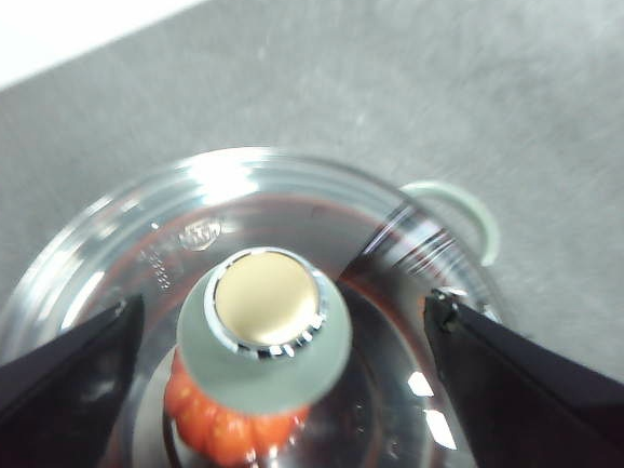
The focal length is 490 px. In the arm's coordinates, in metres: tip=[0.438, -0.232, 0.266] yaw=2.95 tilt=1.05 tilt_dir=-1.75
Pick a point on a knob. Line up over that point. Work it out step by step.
Knob: at (265, 336)
Going straight down, the gripper lands at: (290, 404)
Error right in the picture ≈ -0.010 m
Error up in the picture ≈ 0.018 m
Picture right, in the arm's axes = (cos(yaw), sin(yaw)) = (cos(2.95), sin(2.95)) = (-0.982, 0.190)
Picture up, in the arm's axes = (-sin(yaw), cos(yaw)) = (-0.190, -0.982)
Move = error right × picture right + error up × picture up = -0.010 × (-0.982, 0.190) + 0.018 × (-0.190, -0.982) = (0.006, -0.020) m
New position = tip + move = (0.438, -0.232) + (0.006, -0.020) = (0.444, -0.252) m
Length of the move = √(0.006² + (-0.020)²) = 0.021 m
Lined up already (within 0.02 m)? 0.021 ≥ 0.02, so no
